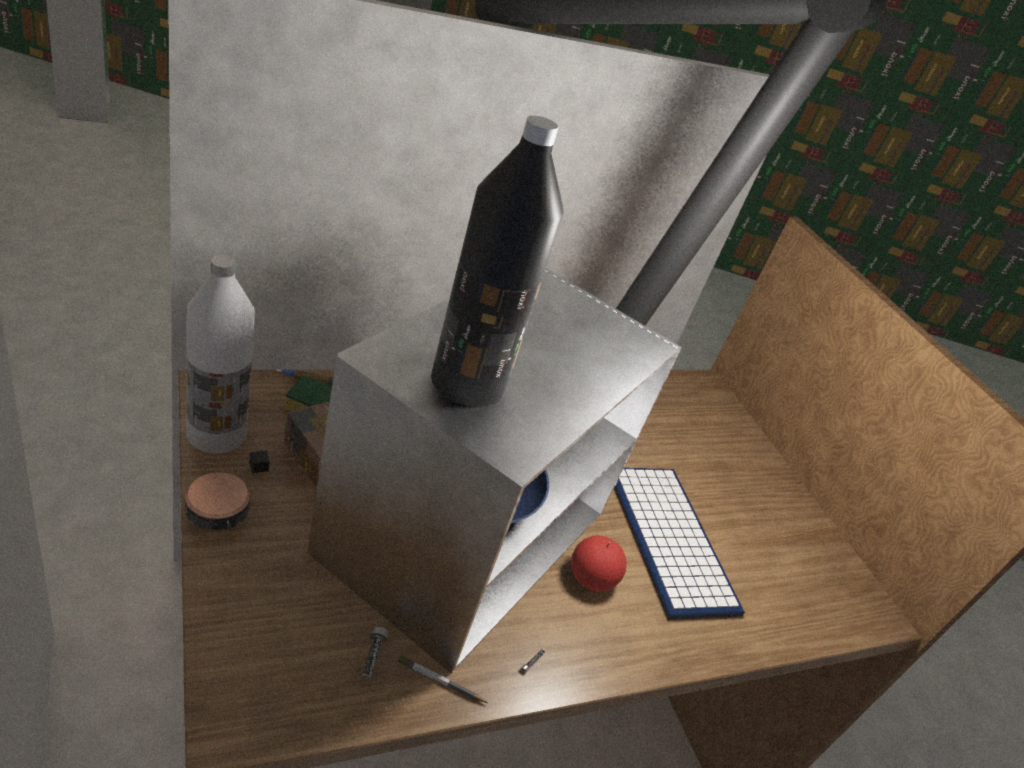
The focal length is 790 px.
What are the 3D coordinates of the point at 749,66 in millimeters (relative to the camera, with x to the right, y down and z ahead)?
(1006, -1345, 3329)

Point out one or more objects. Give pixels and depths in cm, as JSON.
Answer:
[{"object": "can", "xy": [217, 501], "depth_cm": 107.4}, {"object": "block", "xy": [259, 461], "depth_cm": 116.7}]

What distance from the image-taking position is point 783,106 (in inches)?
42.42

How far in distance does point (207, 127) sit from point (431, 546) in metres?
0.772

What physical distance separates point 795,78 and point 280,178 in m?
0.819

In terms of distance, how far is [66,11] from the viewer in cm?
312.3

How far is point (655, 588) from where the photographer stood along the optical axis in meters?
1.195

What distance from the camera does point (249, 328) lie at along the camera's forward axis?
1.081m

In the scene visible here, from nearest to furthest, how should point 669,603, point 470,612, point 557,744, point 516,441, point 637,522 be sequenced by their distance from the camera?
point 516,441 < point 470,612 < point 669,603 < point 637,522 < point 557,744

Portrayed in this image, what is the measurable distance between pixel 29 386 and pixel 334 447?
64.69 inches

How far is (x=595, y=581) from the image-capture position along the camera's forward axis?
44.28 inches

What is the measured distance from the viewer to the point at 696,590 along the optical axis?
3.922 ft

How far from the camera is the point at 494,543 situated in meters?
0.853

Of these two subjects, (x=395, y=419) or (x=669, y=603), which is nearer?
(x=395, y=419)

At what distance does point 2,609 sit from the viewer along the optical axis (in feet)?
3.780

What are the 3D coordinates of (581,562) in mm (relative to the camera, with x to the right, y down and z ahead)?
(100, 257, 1132)

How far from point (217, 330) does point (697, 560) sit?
79.6 centimetres

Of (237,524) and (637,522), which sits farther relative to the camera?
(637,522)
